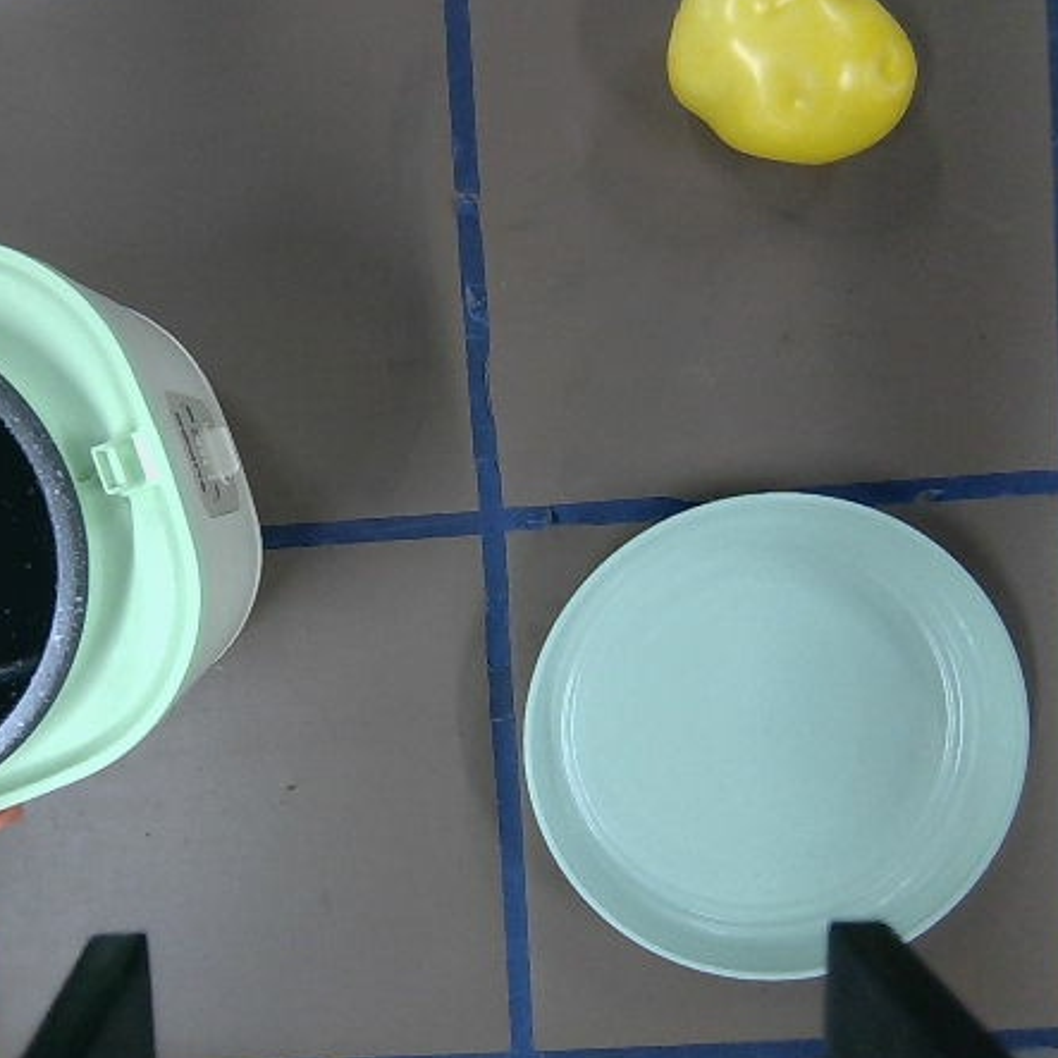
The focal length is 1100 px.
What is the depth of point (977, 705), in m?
0.453
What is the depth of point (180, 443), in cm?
33.7
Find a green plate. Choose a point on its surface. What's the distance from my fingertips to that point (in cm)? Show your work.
Where the fingertips would meet: pixel (483, 957), depth ≈ 16.0 cm
Green plate: pixel (779, 722), depth ≈ 46.3 cm
Ahead = object depth - fingertip depth = 46.3 - 16.0 = 30.3 cm
Right of the fingertips ≈ 14.5 cm
Down from the fingertips ≈ 1.6 cm
Total distance = √(ahead² + right² + down²) = √(30.3² + 14.5² + 1.6²) = 33.6 cm
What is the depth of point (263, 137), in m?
0.457
